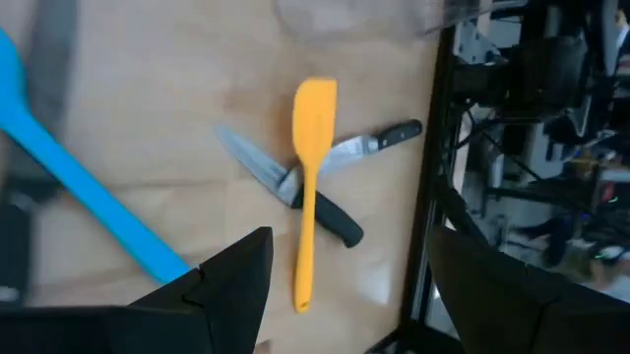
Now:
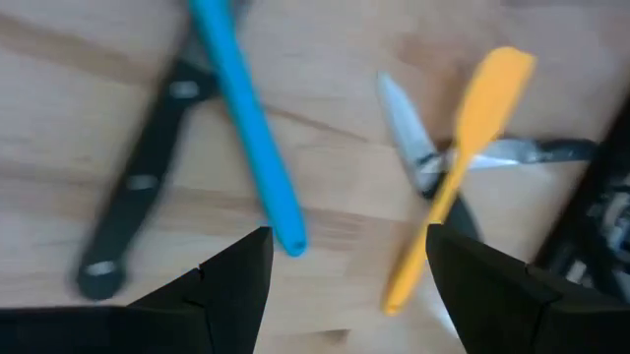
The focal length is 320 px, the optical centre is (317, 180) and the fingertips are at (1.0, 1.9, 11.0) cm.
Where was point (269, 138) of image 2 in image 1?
[125, 209]
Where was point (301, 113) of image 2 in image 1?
[150, 180]
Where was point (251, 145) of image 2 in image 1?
[108, 222]
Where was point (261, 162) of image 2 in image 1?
[124, 234]
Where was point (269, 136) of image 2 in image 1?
[124, 208]
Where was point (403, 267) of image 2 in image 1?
[299, 269]
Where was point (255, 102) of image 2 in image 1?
[99, 187]
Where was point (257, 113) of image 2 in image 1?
[104, 195]
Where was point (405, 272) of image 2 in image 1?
[301, 273]
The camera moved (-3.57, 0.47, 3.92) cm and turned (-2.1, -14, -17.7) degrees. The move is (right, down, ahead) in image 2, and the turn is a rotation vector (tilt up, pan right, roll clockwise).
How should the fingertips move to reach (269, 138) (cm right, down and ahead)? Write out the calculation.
Same point in image 1: (125, 209)
Lens distortion: small
Without the rotation = (125, 209) rotated by (2.1, 14, 17.7) degrees = (220, 153)
Parallax in x = 220 - 269 = -49 px
Pixels from centre = 220 - 317 = -97 px
Depth = (focal length × move right - pixels from centre × move ahead) / parallax = (320 × (-3.57) - (-97) × 3.92) / (-49) = (-1142.4 - (-380.24)) / (-49) = -762.16 / (-49) = 15.6 cm
Right of the camera = (x - centre x) × depth / focal length = (269 - 317) × 15.6 / 320 = -2.3 cm
Down from the camera = (y - centre y) × depth / focal length = (138 - 180) × 15.6 / 320 = -2.0 cm
From the fingertips = (right, down, depth) - fingertips = (-2.3, -2.0, 15.6) - (1.0, 1.9, 11.0) = (-3.3, -3.9, 4.6) cm
Between the fingers? no
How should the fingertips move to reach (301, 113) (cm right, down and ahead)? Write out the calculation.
Same point in image 1: (150, 180)
Lens distortion: small
Without the rotation = (150, 180) rotated by (2.1, 14, 17.7) degrees = (247, 134)
Parallax in x = 247 - 301 = -54 px
Pixels from centre = 247 - 317 = -70 px
Depth = (focal length × move right - pixels from centre × move ahead) / parallax = (320 × (-3.57) - (-70) × 3.92) / (-54) = (-1142.4 - (-274.4)) / (-54) = -868 / (-54) = 16.1 cm
Right of the camera = (x - centre x) × depth / focal length = (301 - 317) × 16.1 / 320 = -0.8 cm
Down from the camera = (y - centre y) × depth / focal length = (113 - 180) × 16.1 / 320 = -3.4 cm
From the fingertips = (right, down, depth) - fingertips = (-0.8, -3.4, 16.1) - (1.0, 1.9, 11.0) = (-1.8, -5.3, 5.1) cm
Between the fingers? no
